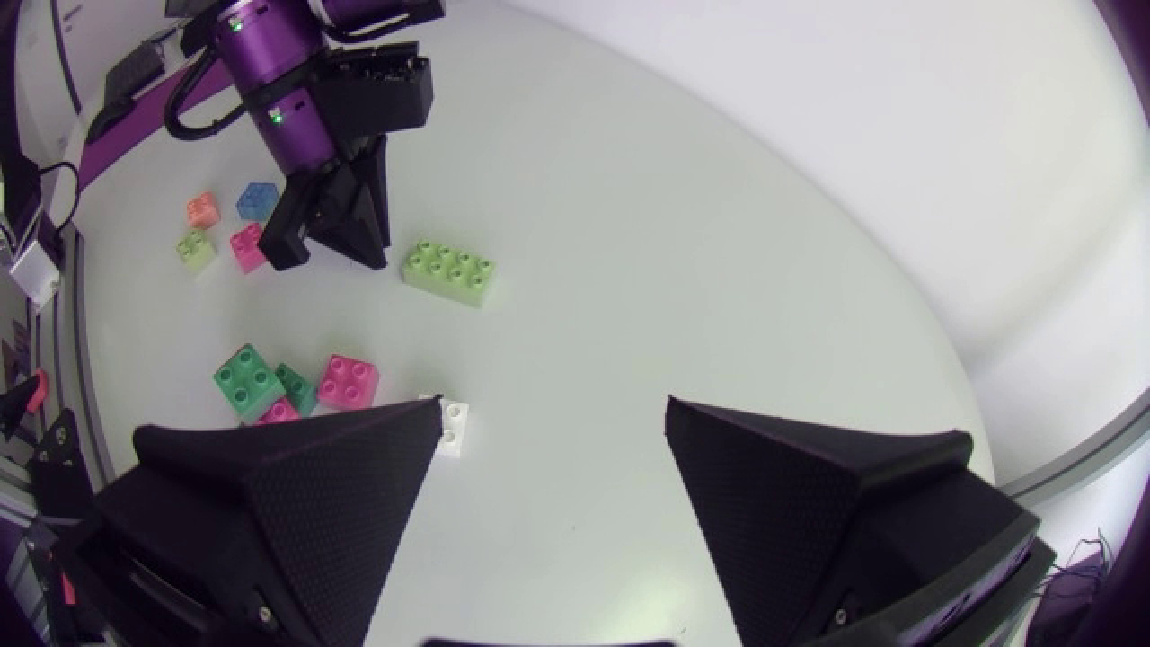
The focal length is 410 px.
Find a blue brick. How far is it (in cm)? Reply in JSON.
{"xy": [261, 196], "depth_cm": 28.8}
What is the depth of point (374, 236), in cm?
22.7
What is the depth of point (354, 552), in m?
0.062
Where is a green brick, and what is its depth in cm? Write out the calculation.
Pixel: (444, 270)
Edge pixels: (440, 293), (454, 250)
Size in the image = √((454 − 440)² + (293 − 250)²) = 45 px
Actual size ≈ 3.4 cm
Distance from the camera = focal length × actual size / size in the image = 410 × 3.4 / 45 = 31.0 cm
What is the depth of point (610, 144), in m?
0.453
